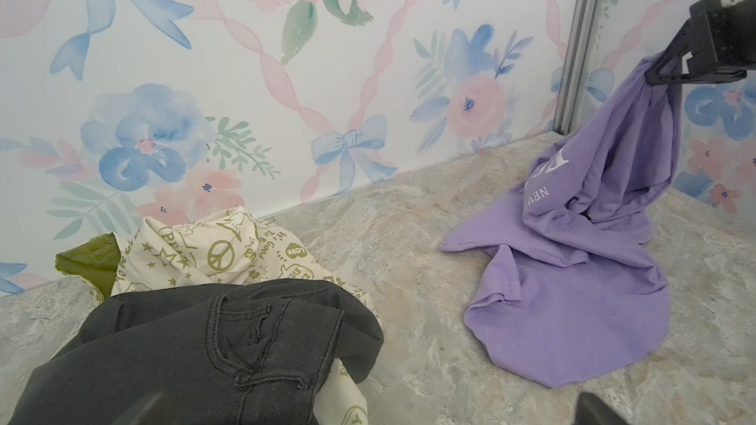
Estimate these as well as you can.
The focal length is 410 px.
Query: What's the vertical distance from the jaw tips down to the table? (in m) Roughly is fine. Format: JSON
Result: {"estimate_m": 0.28}
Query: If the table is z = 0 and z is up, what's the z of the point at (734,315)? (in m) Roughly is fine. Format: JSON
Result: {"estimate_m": 0.00}
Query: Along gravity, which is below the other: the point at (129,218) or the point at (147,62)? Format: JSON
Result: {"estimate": "point at (129,218)"}
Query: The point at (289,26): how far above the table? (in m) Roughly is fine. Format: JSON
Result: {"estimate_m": 0.26}
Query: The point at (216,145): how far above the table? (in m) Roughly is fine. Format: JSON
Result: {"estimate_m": 0.11}
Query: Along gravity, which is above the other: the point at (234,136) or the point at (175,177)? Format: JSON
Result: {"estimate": "point at (234,136)"}
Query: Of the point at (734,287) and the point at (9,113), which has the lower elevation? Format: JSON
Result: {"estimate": "point at (734,287)"}
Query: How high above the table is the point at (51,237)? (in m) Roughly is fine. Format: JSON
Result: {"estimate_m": 0.05}
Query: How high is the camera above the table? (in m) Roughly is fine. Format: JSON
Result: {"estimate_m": 0.37}
